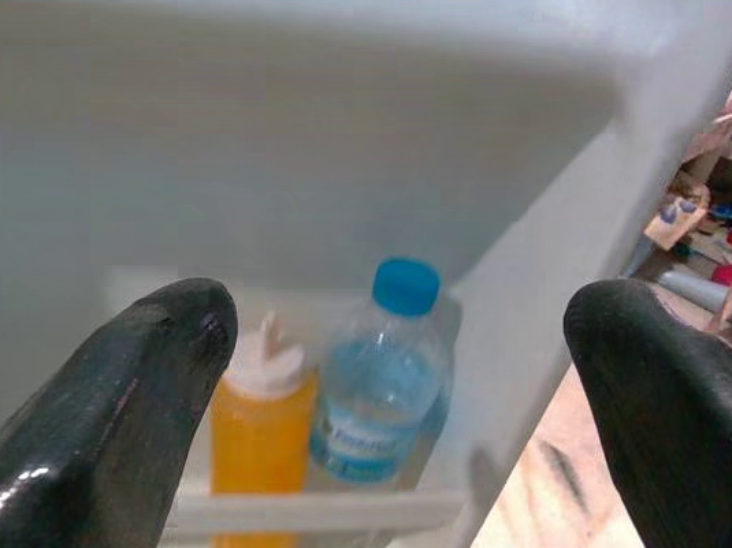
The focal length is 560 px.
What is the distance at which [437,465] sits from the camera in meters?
0.26

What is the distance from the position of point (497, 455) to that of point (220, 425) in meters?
0.12

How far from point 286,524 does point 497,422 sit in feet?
0.38

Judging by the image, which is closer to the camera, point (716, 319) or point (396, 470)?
point (396, 470)

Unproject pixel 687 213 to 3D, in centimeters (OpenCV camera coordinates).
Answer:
(76.3, -14.3, 131.5)

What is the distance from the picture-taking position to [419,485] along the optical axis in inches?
10.60

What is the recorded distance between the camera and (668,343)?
0.07m

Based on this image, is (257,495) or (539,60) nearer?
(539,60)

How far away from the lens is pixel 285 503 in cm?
26.3

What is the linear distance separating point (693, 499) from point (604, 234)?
13.0cm

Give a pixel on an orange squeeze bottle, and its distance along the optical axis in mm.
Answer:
[260,439], 244 mm

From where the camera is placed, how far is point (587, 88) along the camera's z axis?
16.1 cm

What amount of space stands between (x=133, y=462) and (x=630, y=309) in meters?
0.07

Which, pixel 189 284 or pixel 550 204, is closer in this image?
pixel 189 284

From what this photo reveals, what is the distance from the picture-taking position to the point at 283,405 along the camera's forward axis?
0.24 metres

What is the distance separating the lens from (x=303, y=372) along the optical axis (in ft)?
0.81

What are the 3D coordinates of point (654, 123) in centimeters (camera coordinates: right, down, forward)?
(8.4, -4.4, 16.1)

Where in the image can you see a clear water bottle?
[381, 383]

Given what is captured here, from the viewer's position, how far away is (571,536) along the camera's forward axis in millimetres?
810
